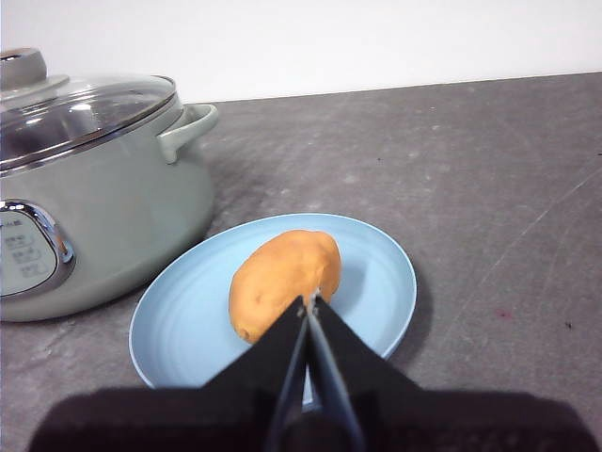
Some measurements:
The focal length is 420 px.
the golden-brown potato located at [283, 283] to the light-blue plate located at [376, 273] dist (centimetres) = 9.2
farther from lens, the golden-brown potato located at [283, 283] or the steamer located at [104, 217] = steamer
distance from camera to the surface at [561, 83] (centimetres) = 62.3
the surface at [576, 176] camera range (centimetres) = 40.4
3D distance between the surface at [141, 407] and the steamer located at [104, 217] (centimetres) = 28.8
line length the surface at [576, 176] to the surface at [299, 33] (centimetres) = 52.9
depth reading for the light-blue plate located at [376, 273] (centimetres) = 32.4
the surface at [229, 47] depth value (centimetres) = 80.6
